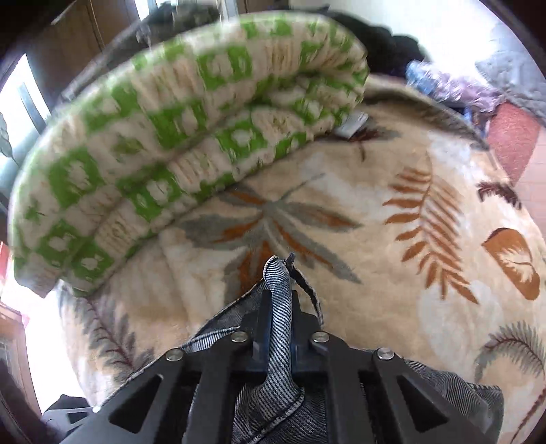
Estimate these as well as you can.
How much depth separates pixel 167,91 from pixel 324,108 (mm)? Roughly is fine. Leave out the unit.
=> 99
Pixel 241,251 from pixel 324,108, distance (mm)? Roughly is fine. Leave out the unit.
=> 186
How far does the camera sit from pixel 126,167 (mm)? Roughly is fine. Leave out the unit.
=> 115
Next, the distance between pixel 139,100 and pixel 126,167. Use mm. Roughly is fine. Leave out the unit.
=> 49
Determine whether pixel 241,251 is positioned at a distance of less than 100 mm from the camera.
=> No
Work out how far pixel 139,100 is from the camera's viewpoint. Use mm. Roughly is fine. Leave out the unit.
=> 97
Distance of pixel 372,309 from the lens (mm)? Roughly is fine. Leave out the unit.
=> 143
